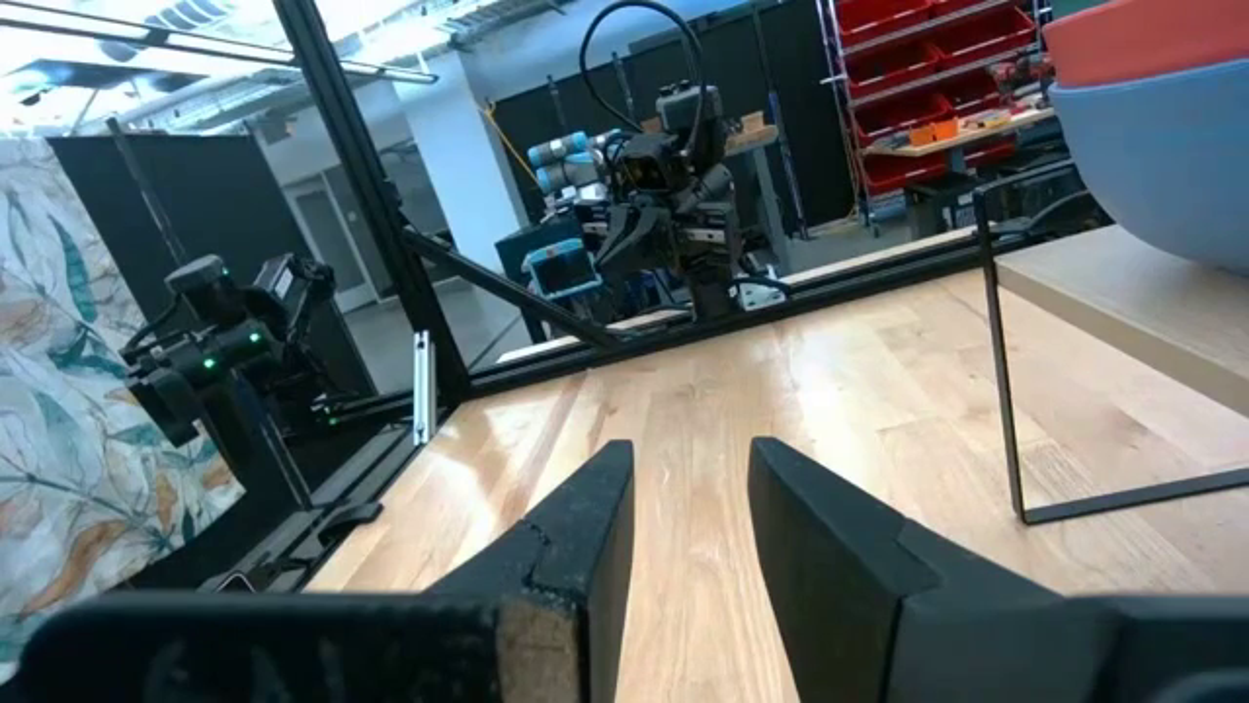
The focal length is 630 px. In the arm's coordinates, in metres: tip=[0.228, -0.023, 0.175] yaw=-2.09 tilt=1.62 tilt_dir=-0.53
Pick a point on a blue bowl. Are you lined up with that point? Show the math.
Blue bowl: at (1171, 135)
Spot straight below the gripper: below the picture
Offset right in the picture ≈ 0.147 m
Offset up in the picture ≈ 0.079 m
Picture right, in the arm's axes = (cos(yaw), sin(yaw)) = (cos(-2.09), sin(-2.09)) = (-0.496, -0.868)
Picture up, in the arm's axes = (-sin(yaw), cos(yaw)) = (0.868, -0.496)
Move = offset right × picture right + offset up × picture up = 0.147 × (-0.496, -0.868) + 0.079 × (0.868, -0.496) = (-0.004, -0.167) m
Target = tip + move = (0.228, -0.023) + (-0.004, -0.167) = (0.224, -0.190) m
Length of the move = √((-0.004)² + (-0.167)²) = 0.167 m
Lined up (within 0.02 m)? 0.167 ≥ 0.02, so no
